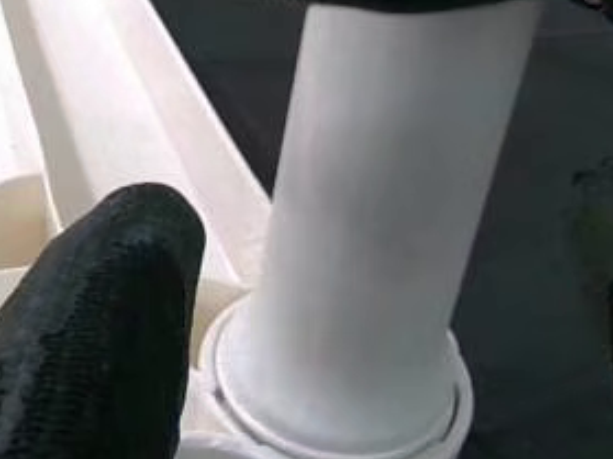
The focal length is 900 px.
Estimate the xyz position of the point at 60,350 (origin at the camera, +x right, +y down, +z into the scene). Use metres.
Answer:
(-0.019, 0.009, 0.070)

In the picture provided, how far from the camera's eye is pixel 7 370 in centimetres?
6.8

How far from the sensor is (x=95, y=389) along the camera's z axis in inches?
2.76

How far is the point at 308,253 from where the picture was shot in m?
0.16

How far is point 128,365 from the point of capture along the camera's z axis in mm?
75

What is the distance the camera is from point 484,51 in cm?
13.7

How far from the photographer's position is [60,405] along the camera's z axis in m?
0.07

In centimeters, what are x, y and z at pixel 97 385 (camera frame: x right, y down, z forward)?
(-1.6, 1.2, 7.1)

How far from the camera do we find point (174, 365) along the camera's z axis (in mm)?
88

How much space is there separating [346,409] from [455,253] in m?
0.04

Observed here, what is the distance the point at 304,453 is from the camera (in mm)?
178

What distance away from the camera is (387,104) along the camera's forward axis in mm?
141

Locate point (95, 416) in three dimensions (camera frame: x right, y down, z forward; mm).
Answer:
(-16, 14, 69)
